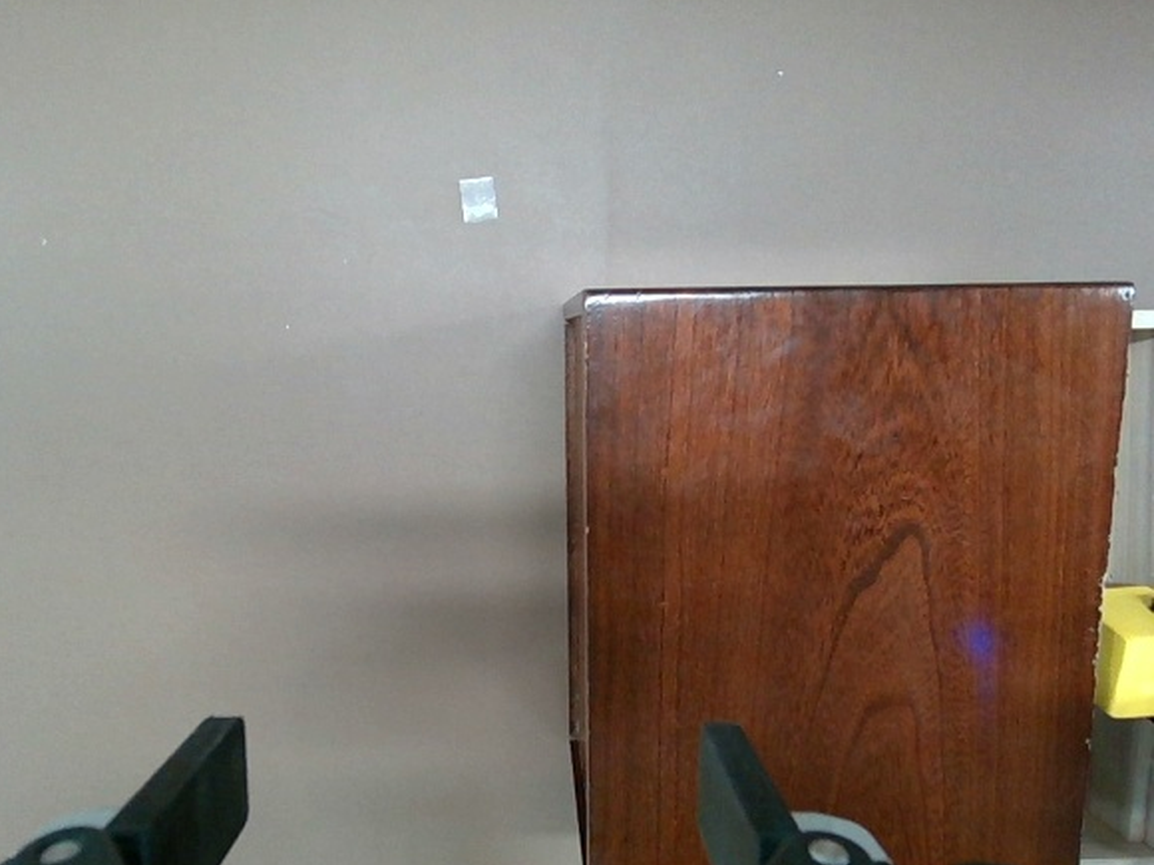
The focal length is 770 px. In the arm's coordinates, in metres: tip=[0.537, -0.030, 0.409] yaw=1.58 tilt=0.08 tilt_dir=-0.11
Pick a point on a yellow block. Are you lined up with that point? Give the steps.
Yellow block: at (1125, 663)
Where the gripper would land: (515, 435)
Offset right in the picture ≈ 0.330 m
Offset up in the picture ≈ -0.103 m
Picture right, in the arm's axes = (cos(yaw), sin(yaw)) = (cos(1.58), sin(1.58)) = (-0.009, 1.000)
Picture up, in the arm's axes = (-sin(yaw), cos(yaw)) = (-1.000, -0.009)
Move = offset right × picture right + offset up × picture up = 0.330 × (-0.009, 1.000) + (-0.103) × (-1.000, -0.009) = (0.100, 0.331) m
Goal = tip + move = (0.537, -0.030) + (0.100, 0.331) = (0.637, 0.301) m
Distance to move = √(0.100² + 0.331²) = 0.346 m
Lined up (within 0.02 m)? 0.346 ≥ 0.02, so no
